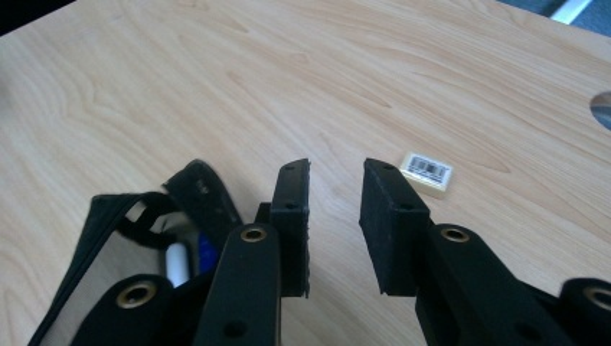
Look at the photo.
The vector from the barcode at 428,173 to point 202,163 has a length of 142 mm.
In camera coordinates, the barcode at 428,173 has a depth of 206 mm.
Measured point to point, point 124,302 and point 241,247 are 23 mm apart.
